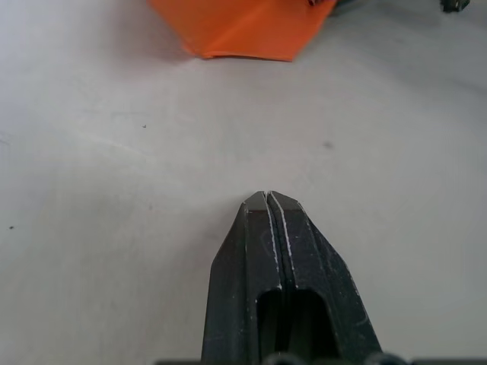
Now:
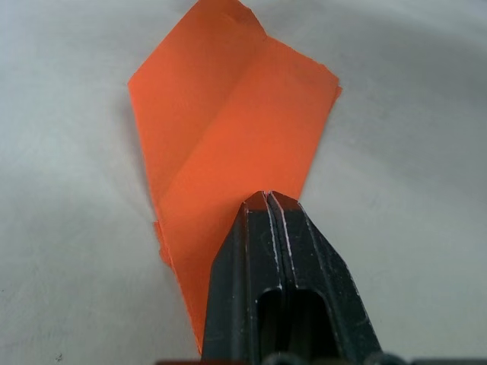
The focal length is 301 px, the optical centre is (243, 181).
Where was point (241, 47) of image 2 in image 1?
out of view
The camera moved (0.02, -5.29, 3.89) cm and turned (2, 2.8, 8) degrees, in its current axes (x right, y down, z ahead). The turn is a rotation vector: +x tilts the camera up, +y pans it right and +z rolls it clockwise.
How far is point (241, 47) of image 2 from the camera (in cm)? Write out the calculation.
In image 1: out of view, so can't triangulate
Depth by eye ≈ 13.2 cm
